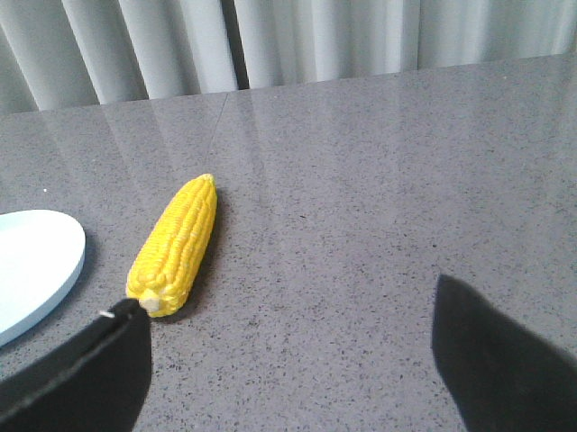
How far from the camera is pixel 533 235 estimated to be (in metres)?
0.380

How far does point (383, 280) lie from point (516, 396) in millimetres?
281

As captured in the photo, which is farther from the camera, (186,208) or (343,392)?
(186,208)

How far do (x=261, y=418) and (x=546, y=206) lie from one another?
0.312 meters

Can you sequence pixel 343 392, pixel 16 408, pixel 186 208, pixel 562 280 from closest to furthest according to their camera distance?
pixel 16 408
pixel 343 392
pixel 562 280
pixel 186 208

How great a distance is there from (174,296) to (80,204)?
23.8 cm

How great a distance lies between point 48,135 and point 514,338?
72.5cm

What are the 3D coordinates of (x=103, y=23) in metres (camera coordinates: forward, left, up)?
(0.702, 0.286, 0.285)

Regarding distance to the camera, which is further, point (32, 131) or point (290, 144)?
point (32, 131)

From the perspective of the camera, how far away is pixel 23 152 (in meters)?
0.638

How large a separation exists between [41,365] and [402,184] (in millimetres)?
417

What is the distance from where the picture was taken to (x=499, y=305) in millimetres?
325

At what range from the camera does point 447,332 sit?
10.8 centimetres

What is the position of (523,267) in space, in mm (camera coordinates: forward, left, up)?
(351, -186, -49)

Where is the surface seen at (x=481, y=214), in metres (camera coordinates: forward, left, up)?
(0.409, -0.180, -0.008)

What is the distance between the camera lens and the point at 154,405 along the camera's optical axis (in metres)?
0.294

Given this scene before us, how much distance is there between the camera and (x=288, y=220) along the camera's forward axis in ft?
1.431

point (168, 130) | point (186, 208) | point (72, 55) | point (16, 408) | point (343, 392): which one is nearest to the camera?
point (16, 408)

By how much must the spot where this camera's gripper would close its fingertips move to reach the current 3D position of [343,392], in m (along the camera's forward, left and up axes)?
(0.168, -0.033, -0.088)

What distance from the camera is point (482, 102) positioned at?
0.592 m

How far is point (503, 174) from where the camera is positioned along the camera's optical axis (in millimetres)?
456

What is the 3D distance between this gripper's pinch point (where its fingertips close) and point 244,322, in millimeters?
233

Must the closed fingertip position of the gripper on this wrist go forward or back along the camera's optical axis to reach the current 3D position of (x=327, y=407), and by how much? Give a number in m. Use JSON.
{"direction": "forward", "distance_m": 0.162}

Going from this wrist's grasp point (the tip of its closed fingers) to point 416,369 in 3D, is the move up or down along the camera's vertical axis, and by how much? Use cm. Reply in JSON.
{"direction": "down", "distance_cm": 7.5}

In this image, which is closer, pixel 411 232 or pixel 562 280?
pixel 562 280

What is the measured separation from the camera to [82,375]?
3.25 inches

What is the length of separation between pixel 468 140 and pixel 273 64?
352 mm
